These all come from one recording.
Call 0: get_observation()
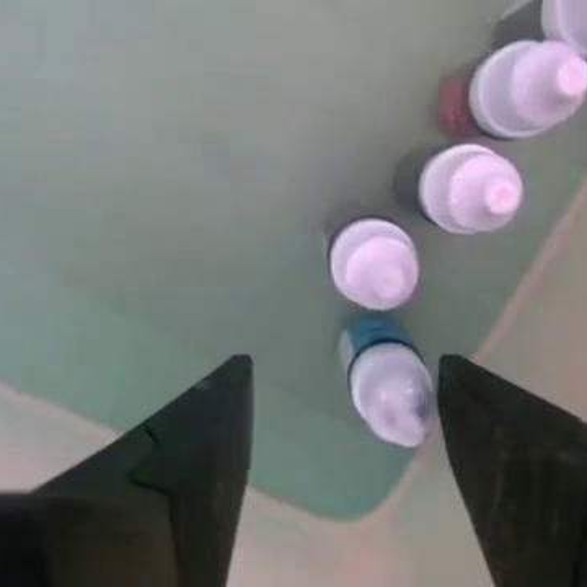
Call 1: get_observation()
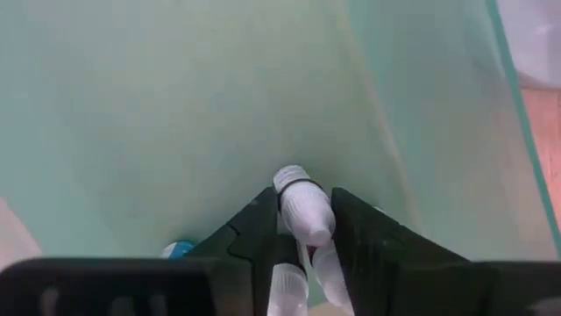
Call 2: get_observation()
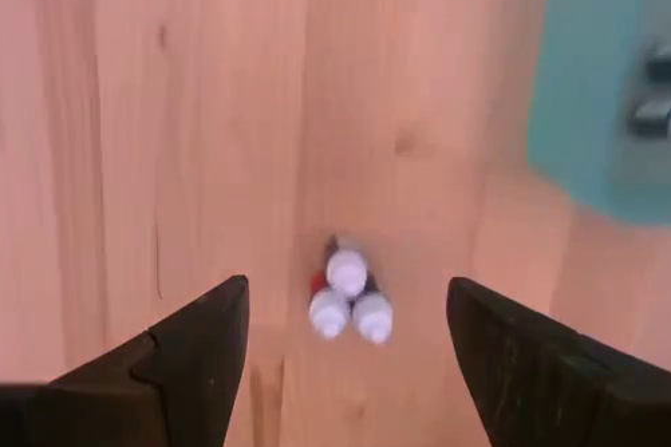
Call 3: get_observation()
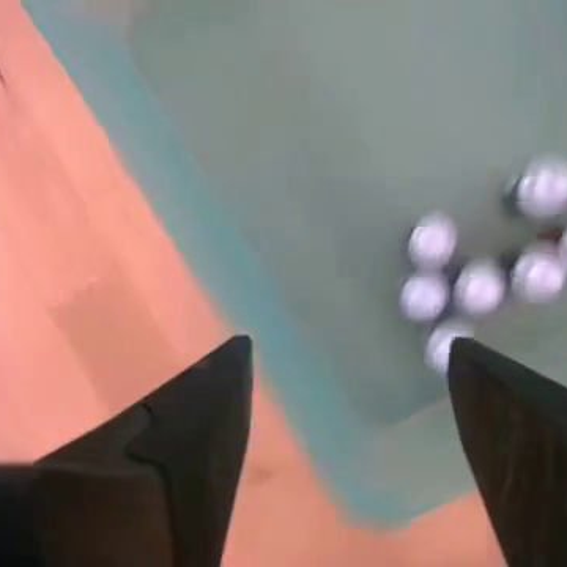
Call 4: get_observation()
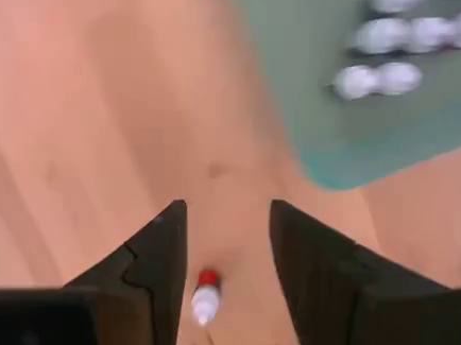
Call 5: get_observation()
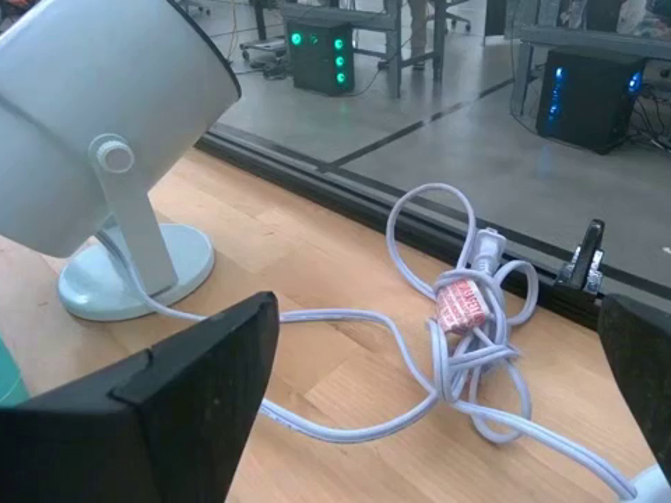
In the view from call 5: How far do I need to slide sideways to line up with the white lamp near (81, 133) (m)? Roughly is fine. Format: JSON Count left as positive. {"left_m": 0.18}
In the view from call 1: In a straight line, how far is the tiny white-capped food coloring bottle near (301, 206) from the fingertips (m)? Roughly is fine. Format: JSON {"result_m": 0.02}
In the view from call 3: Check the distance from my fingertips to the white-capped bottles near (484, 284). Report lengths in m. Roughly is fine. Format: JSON {"result_m": 0.12}
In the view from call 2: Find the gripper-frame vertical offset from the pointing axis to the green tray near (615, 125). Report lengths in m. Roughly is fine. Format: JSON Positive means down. {"down_m": -0.03}
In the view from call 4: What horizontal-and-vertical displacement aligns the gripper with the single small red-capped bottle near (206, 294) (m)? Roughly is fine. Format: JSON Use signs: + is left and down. {"left_m": 0.01, "down_m": 0.10}
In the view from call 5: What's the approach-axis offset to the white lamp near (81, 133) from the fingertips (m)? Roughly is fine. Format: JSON {"result_m": 0.15}
